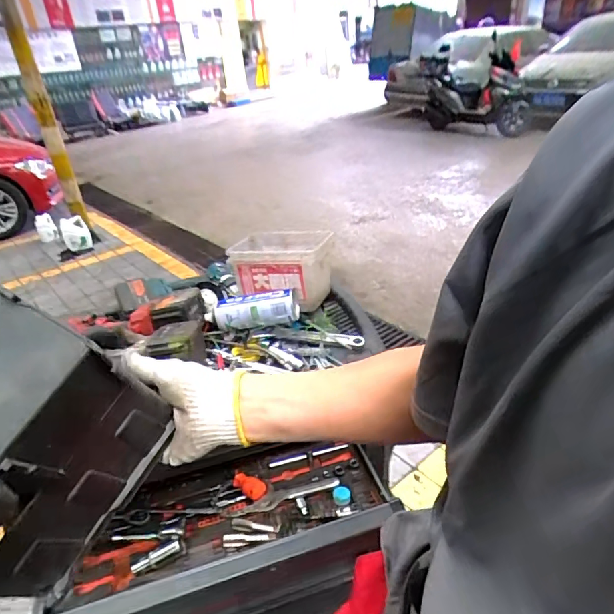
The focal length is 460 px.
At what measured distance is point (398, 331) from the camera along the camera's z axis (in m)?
2.663

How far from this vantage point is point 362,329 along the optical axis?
925 mm

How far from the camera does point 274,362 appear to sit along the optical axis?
86.1cm

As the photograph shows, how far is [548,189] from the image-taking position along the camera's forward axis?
250 millimetres

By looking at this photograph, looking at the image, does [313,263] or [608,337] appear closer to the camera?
[608,337]

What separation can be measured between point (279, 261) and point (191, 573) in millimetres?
548

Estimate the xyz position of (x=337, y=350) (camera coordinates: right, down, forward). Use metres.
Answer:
(0.057, 0.081, 0.868)

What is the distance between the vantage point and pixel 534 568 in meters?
0.284

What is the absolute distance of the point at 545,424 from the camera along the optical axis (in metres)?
0.256

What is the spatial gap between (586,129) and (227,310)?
2.380 ft

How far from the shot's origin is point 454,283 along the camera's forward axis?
31.0 centimetres

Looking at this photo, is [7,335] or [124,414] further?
[124,414]

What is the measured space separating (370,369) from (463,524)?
0.557 feet

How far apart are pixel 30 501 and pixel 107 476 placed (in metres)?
0.075

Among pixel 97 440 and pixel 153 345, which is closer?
pixel 97 440

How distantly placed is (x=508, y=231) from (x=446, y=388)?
0.129 metres

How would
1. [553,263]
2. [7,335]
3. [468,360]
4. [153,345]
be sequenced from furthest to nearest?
[153,345], [7,335], [468,360], [553,263]

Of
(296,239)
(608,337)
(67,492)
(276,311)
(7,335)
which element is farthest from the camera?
(296,239)

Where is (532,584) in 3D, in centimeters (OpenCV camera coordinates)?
(14.3, 17.6, 29.1)

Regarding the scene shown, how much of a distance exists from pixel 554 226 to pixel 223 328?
2.446 ft

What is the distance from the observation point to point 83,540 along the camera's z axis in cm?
41.4

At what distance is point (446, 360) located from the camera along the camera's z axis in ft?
1.083

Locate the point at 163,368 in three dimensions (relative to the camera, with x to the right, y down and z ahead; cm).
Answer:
(-15.2, 6.4, 48.5)
